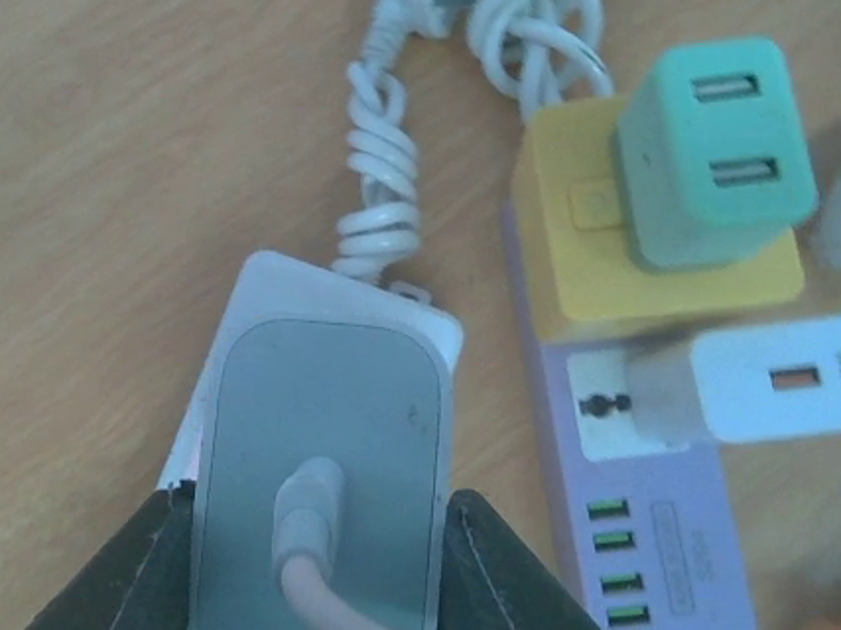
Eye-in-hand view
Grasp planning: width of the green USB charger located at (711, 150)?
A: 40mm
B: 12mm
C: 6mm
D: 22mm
A: 40mm

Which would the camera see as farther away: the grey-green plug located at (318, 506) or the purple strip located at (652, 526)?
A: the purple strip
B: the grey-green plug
A: the purple strip

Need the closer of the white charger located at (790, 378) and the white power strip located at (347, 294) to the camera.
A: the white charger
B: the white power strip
A: the white charger

